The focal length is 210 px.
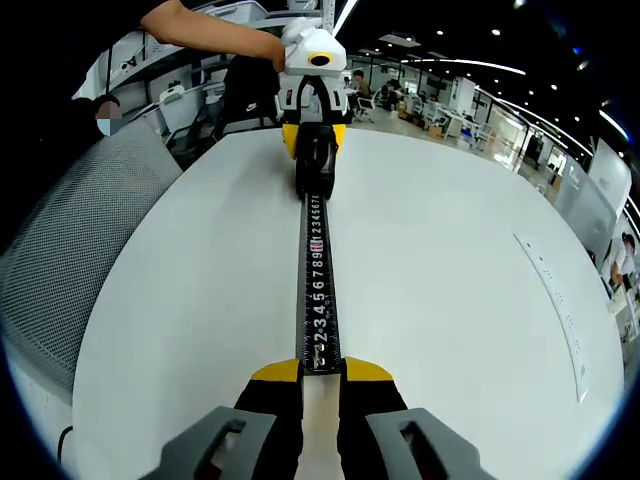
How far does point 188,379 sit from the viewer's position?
0.106 m

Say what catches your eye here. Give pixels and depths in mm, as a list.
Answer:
- blade (318,301): 139 mm
- case (315,165): 213 mm

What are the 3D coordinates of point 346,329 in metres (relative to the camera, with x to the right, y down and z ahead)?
(0.017, 0.052, 0.142)

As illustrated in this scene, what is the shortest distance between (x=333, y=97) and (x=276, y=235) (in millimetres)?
216

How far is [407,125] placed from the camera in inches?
143.28

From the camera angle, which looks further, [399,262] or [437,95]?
[437,95]

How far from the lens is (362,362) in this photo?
0.099 m

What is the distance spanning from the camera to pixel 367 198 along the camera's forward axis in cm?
25.6

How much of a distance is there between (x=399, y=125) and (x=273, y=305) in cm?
456.5

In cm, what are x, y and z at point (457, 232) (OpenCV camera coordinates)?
(16.9, -3.0, 22.5)

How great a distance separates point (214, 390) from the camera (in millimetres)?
105

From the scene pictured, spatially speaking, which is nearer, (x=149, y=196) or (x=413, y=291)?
(x=413, y=291)

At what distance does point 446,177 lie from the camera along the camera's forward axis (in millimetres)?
341

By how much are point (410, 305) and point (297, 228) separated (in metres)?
0.128

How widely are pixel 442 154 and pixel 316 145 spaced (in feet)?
1.413

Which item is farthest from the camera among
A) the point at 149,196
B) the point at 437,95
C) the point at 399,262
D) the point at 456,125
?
the point at 437,95

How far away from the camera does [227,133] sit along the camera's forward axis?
858mm

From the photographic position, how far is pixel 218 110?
87.5cm
